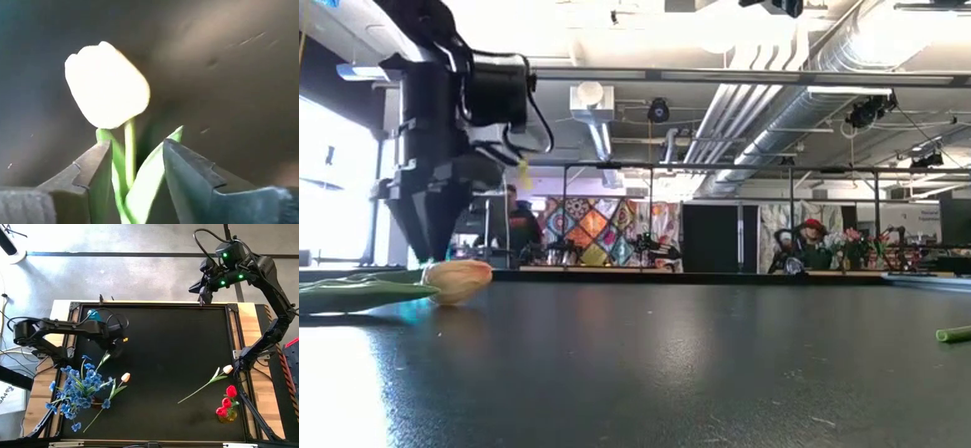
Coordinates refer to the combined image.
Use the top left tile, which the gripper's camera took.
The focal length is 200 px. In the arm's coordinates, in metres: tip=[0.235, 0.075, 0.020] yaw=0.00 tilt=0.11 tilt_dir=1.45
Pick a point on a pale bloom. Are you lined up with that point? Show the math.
Pale bloom: at (106, 84)
Spot straight below the gripper: (136, 133)
Error right in the picture: about -0.018 m
Error up in the picture: about 0.034 m
Picture right, in the arm's axes = (cos(yaw), sin(yaw)) = (cos(0.00), sin(0.00)) = (1.000, 0.000)
Picture up, in the arm's axes = (-sin(yaw), cos(yaw)) = (0.000, 1.000)
Move = error right * picture right + error up * picture up = -0.018 * (1.000, 0.000) + 0.034 * (0.000, 1.000) = (-0.018, 0.034) m
Target = tip + move = (0.235, 0.075) + (-0.018, 0.034) = (0.217, 0.109) m
Distance to move = sqrt((-0.018)^2 + 0.034^2) = 0.038 m
Lined up (within 0.02 m)? 0.038 >= 0.02, so no
